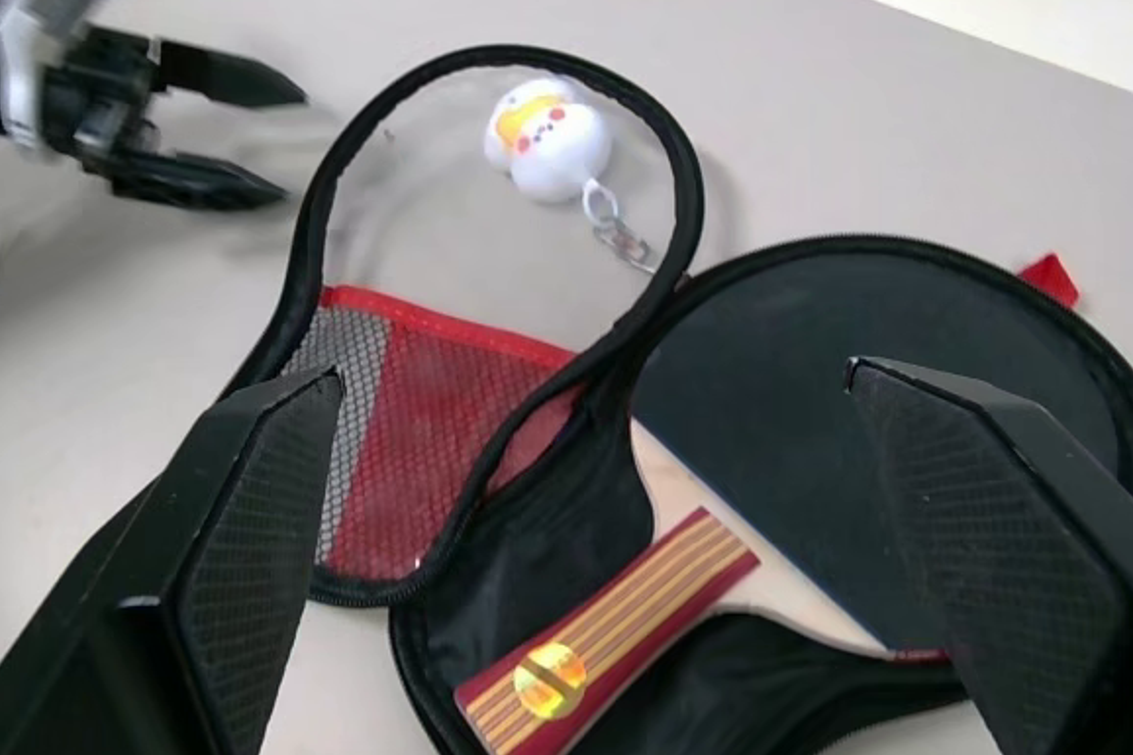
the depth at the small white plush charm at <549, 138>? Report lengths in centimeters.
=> Looks like 36.0 centimeters.
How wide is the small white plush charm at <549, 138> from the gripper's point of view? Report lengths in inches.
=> Best guess: 2.4 inches.
